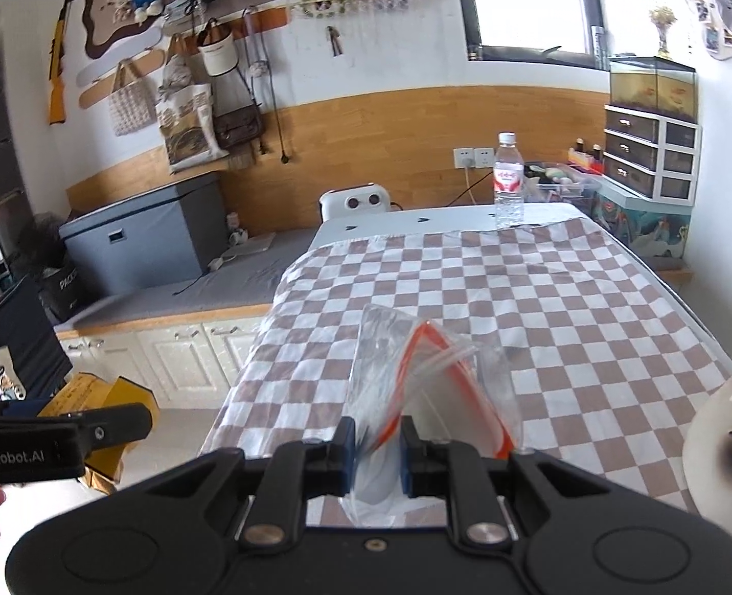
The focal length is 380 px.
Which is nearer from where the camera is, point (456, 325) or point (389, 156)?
point (456, 325)

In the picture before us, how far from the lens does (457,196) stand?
1.54 m

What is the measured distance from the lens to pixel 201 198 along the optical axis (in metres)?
1.40

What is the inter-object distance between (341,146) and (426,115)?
36.5cm

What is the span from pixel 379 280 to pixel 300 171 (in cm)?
105.5

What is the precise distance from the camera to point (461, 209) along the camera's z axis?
0.96m

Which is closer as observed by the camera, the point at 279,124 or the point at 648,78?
the point at 648,78

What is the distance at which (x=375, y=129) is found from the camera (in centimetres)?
143.5

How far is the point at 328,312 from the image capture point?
0.60 meters

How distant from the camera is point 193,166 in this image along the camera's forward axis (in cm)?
148.6

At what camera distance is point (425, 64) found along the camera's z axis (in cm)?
129.4

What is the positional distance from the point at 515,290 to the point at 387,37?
4.040 ft

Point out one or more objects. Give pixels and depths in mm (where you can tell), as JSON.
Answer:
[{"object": "carton", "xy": [100, 401]}, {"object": "orange seal", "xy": [406, 358], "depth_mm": 137}]

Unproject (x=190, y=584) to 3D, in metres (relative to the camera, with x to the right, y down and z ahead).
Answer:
(-0.026, 0.040, 0.038)

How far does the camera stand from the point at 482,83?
1.31 metres

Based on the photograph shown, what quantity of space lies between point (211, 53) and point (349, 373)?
146.8 centimetres

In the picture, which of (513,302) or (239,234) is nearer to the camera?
(513,302)

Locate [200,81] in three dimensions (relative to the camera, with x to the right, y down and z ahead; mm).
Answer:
(-701, -928, 1317)
